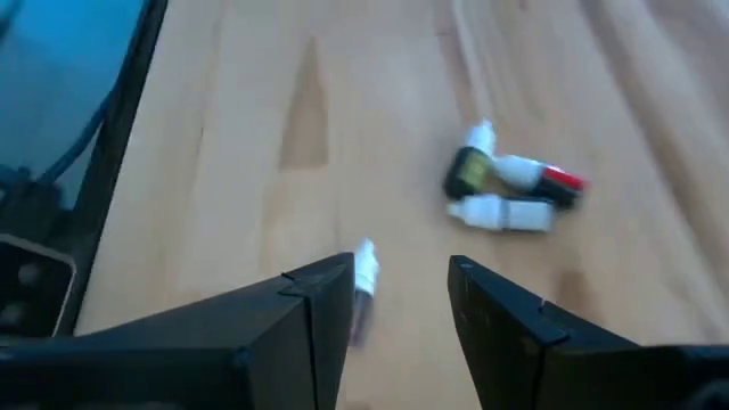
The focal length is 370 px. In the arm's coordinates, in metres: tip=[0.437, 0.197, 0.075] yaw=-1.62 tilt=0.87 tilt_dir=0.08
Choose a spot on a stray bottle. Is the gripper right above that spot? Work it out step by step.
Stray bottle: at (363, 273)
Going straight down, the gripper lands at: (418, 322)
Gap right in the picture ≈ -0.024 m
Gap up in the picture ≈ 0.020 m
Picture right, in the arm's axes = (cos(yaw), sin(yaw)) = (cos(-1.62), sin(-1.62)) = (-0.049, -0.999)
Picture up, in the arm's axes = (-sin(yaw), cos(yaw)) = (0.999, -0.049)
Move = gap right × picture right + gap up × picture up = -0.024 × (-0.049, -0.999) + 0.020 × (0.999, -0.049) = (0.021, 0.023) m
New position = tip + move = (0.437, 0.197) + (0.021, 0.023) = (0.458, 0.220) m
Distance to move = √(0.021² + 0.023²) = 0.031 m
Lined up (within 0.02 m)? 0.031 ≥ 0.02, so no
